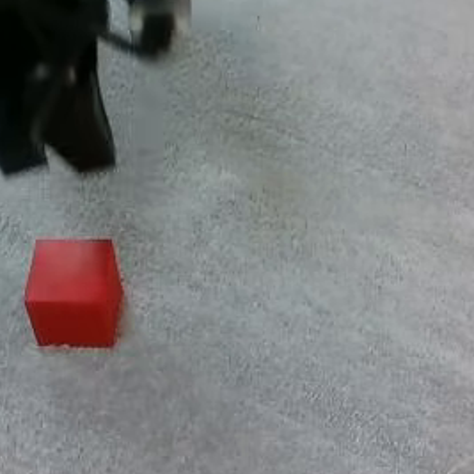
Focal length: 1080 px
Question: Can you estimate how wide the red cube at (75, 295) actually is?
Answer: around 4.8 centimeters

Question: Find the depth of the red cube at (75, 295).
Answer: around 51.4 centimeters

